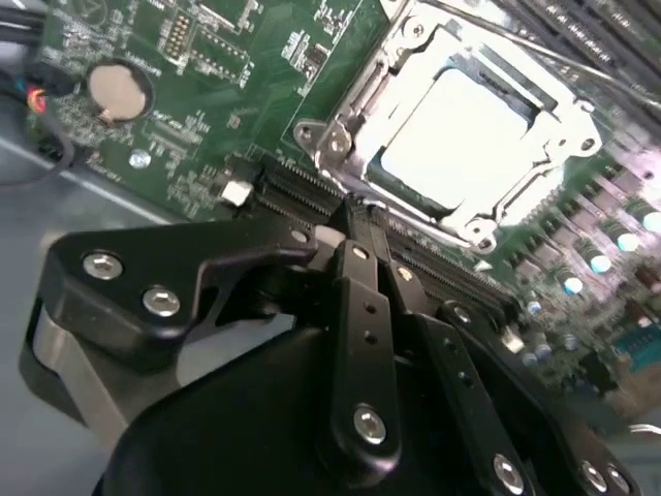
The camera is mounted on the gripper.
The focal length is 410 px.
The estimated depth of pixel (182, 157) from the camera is 6.6 inches.
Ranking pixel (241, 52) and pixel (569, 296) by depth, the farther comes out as pixel (569, 296).
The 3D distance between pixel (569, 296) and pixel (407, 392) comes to 6.1 inches.
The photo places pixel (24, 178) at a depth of 6.0 inches.
